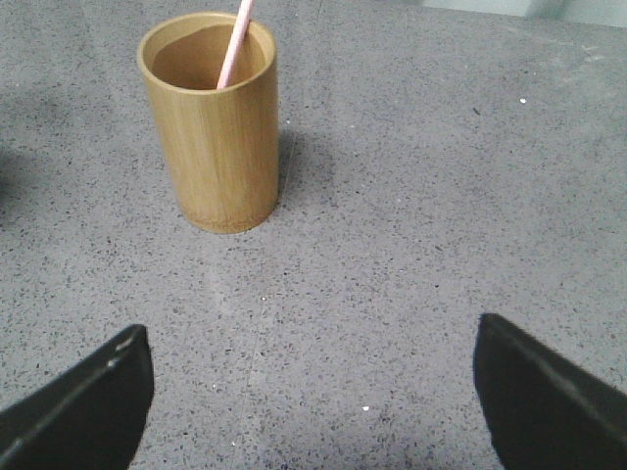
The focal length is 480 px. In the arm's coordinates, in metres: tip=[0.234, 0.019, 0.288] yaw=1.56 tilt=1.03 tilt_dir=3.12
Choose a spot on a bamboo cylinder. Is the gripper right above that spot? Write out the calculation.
Bamboo cylinder: at (218, 134)
Where the gripper would land: below the picture
Offset right in the picture ~ -0.055 m
Offset up in the picture ~ 0.166 m
Picture right, in the arm's axes = (cos(yaw), sin(yaw)) = (cos(1.56), sin(1.56)) = (0.011, 1.000)
Picture up, in the arm's axes = (-sin(yaw), cos(yaw)) = (-1.000, 0.011)
Move = offset right * picture right + offset up * picture up = -0.055 * (0.011, 1.000) + 0.166 * (-1.000, 0.011) = (-0.167, -0.053) m
Target = tip + move = (0.234, 0.019) + (-0.167, -0.053) = (0.067, -0.034) m
Length of the move = sqrt((-0.167)**2 + (-0.053)**2) = 0.175 m
Lined up (within 0.02 m)? 0.175 >= 0.02, so no
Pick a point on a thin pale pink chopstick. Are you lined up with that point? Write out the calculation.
Thin pale pink chopstick: at (245, 19)
Where the gripper would land: below the picture
Offset right in the picture ~ -0.041 m
Offset up in the picture ~ 0.236 m
Picture right, in the arm's axes = (cos(yaw), sin(yaw)) = (cos(1.56), sin(1.56)) = (0.011, 1.000)
Picture up, in the arm's axes = (-sin(yaw), cos(yaw)) = (-1.000, 0.011)
Move = offset right * picture right + offset up * picture up = -0.041 * (0.011, 1.000) + 0.236 * (-1.000, 0.011) = (-0.236, -0.038) m
Target = tip + move = (0.234, 0.019) + (-0.236, -0.038) = (-0.002, -0.019) m
Length of the move = sqrt((-0.236)**2 + (-0.038)**2) = 0.239 m
Lined up (within 0.02 m)? 0.239 >= 0.02, so no
